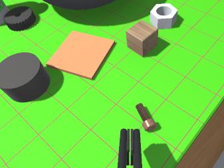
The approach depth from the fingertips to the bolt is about 37 millimeters.
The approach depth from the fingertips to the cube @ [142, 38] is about 104 millimeters.
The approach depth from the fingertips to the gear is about 177 millimeters.
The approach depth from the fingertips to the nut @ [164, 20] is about 150 millimeters.
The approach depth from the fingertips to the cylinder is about 65 millimeters.
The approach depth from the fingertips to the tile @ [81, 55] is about 119 millimeters.
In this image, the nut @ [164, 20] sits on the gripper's right.
